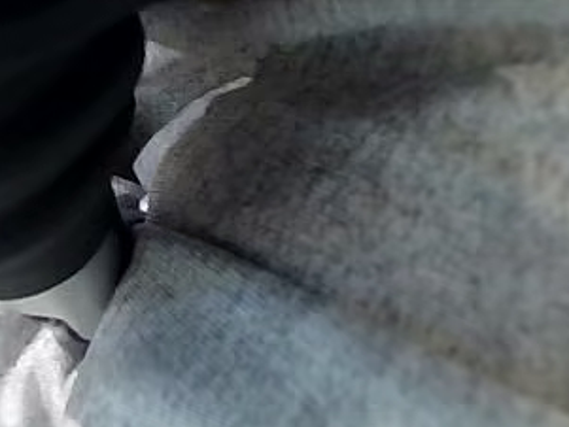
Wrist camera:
What's the camera's distance to the spot at pixel 218,12? Use metres. Just the number.
0.091

Less than 0.2 meters from the camera: is that where the spot at pixel 560,220 is? (Y/N)
Y

The spot at pixel 560,220 and the spot at pixel 110,112: distance? Use metres. Just the number.
0.077

Estimate the distance between the camera and the spot at pixel 568,123. Use metres. Just the number.
0.108

From the camera, how far is the spot at pixel 110,112? Use metres. Just the number.
0.070

How far does the spot at pixel 490,376 lie from the point of view of this shot? Use metres. Just the number.
0.103

Estimate how far from the lens the spot at pixel 231,68 is. Use metres. Just the number.
0.096

Judge whether the spot at pixel 558,33 lies more than 0.19 meters away from the camera. (Y/N)
N

